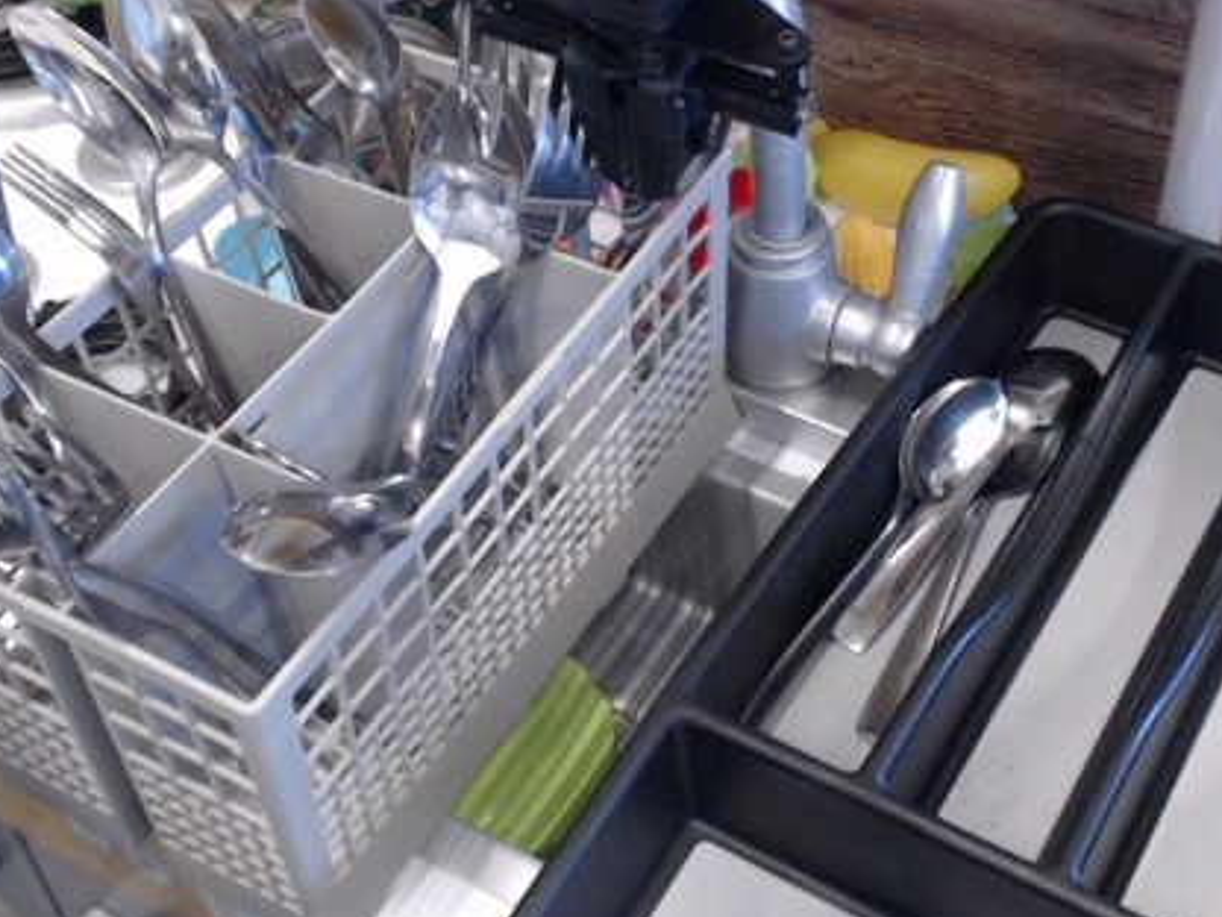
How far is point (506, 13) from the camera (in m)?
0.495
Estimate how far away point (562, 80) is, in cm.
48.9
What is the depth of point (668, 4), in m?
0.461
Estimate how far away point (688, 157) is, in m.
0.521
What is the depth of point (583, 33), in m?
0.483
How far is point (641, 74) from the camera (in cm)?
48.0
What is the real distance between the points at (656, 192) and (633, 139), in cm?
2.2
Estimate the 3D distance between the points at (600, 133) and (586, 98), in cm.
1.4
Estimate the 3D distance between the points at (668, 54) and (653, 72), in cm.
0.6
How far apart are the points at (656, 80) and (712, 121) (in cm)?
4.0
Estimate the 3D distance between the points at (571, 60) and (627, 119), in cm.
3.6
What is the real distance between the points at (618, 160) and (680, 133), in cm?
3.9
